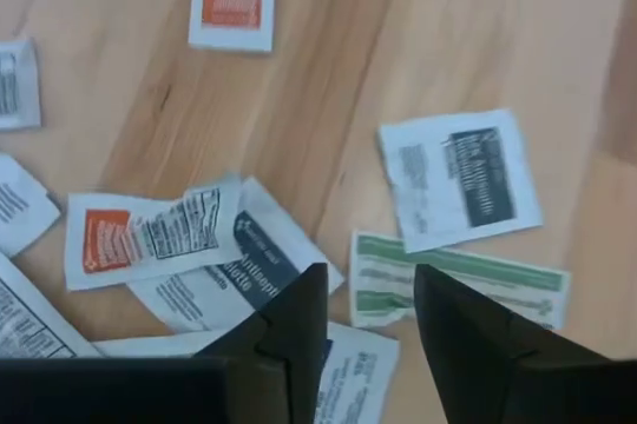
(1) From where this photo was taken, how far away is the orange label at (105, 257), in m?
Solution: 0.128
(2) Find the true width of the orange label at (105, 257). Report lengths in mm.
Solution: 12
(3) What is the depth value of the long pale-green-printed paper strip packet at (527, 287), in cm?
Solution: 14.8
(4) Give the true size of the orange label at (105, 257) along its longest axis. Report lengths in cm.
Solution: 2.0
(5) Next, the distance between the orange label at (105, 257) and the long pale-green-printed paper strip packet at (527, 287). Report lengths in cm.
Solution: 15.4
